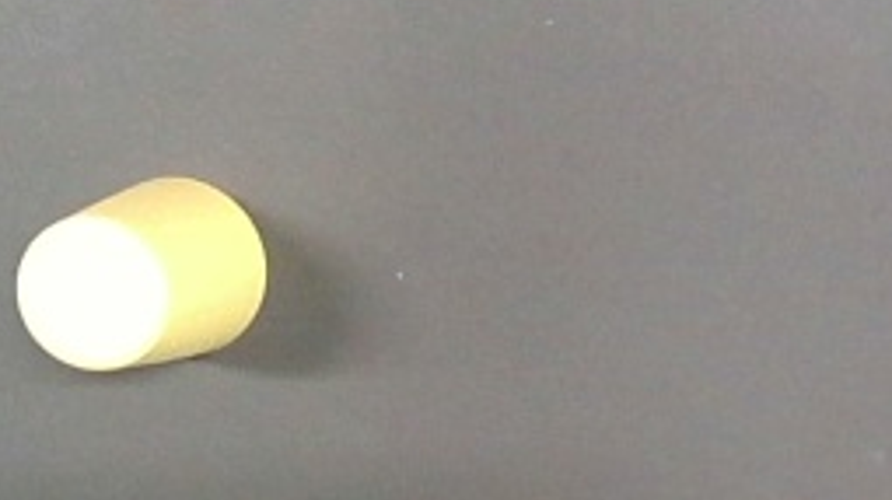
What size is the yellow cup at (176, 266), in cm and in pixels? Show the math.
True size ≈ 10.2 cm
Edge pixels: (22, 318), (261, 239)
Size in the image = √((261 − 22)² + (318 − 239)²) = 252 px
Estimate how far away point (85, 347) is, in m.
0.495
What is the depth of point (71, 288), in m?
0.490
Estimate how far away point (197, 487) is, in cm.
58.9
